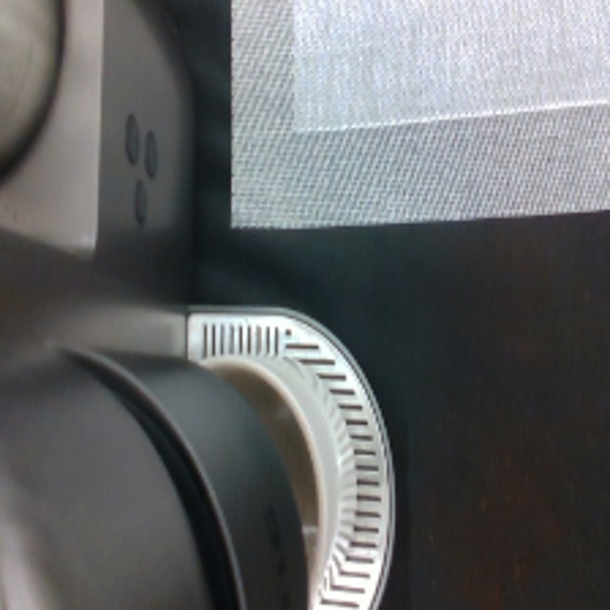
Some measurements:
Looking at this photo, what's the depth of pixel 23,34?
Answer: 29.5 cm
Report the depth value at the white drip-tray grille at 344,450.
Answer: 37.8 cm
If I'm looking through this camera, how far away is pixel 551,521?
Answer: 38.8 cm
